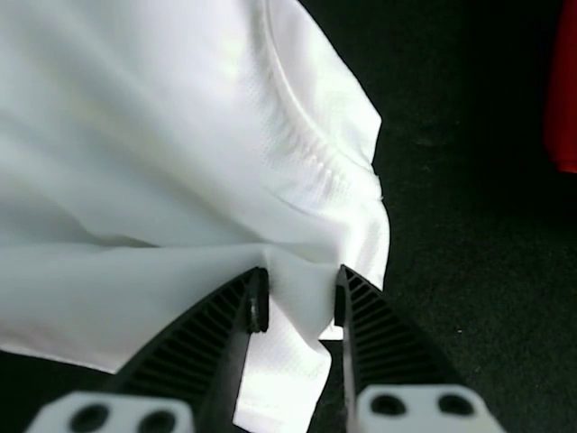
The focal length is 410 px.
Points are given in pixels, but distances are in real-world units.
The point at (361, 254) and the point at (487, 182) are 0.055 metres apart.
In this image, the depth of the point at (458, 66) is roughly 0.149 metres.
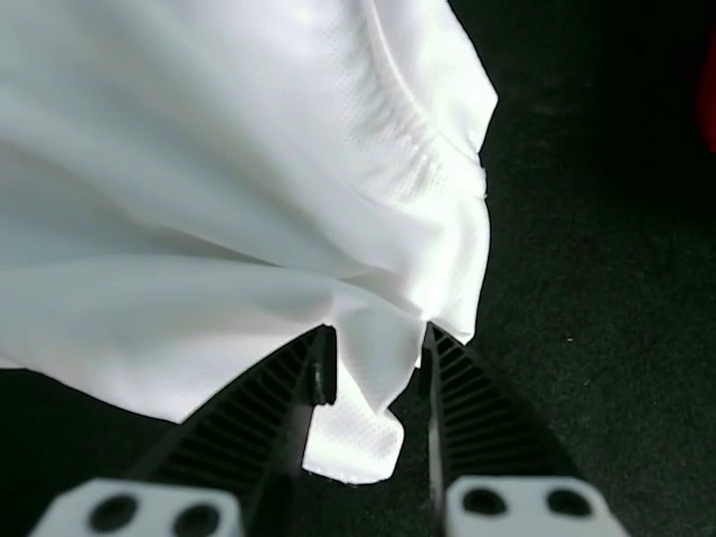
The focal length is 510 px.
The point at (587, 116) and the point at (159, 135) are 0.123 metres apart.
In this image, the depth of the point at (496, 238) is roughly 0.154 metres.
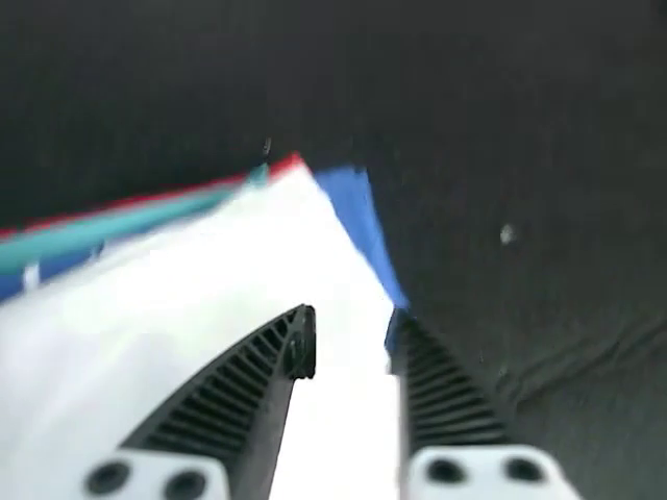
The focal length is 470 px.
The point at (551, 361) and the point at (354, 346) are 0.098 metres apart.
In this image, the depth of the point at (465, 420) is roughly 0.088 metres.
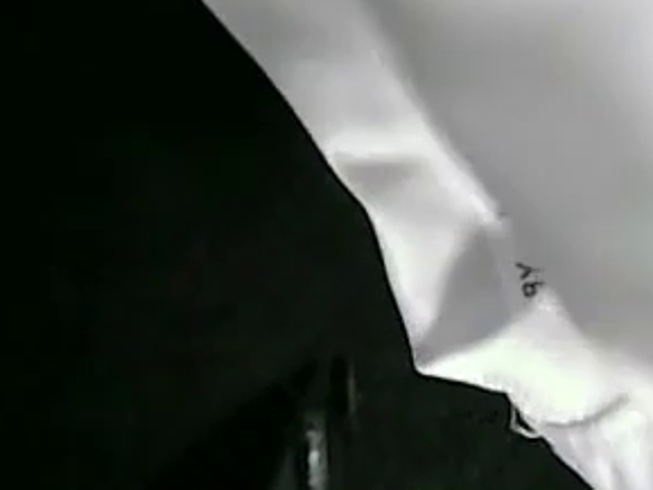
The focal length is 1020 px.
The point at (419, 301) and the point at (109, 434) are 0.058 metres apart.
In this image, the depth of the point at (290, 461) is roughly 0.121 metres.
